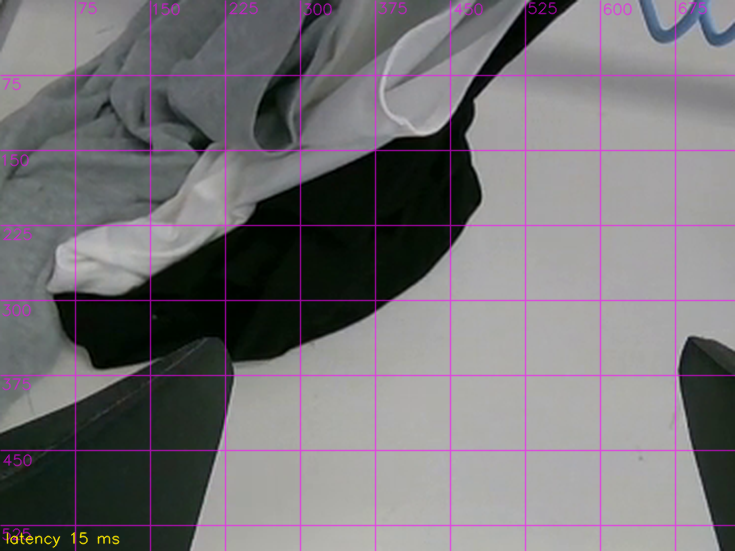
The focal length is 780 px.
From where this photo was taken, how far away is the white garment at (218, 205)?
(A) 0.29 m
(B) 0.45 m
B
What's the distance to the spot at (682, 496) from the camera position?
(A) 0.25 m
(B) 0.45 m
B
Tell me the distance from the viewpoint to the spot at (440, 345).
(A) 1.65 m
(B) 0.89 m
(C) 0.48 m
C
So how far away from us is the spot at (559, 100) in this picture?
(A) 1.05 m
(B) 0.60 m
B
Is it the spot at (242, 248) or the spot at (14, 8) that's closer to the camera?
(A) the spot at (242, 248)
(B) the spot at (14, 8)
A
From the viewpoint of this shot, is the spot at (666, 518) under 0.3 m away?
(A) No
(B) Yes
A
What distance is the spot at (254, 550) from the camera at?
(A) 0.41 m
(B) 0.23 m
A
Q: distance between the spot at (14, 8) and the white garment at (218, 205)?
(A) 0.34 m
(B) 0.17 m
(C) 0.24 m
C
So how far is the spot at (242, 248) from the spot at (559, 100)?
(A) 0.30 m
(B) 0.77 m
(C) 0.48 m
A
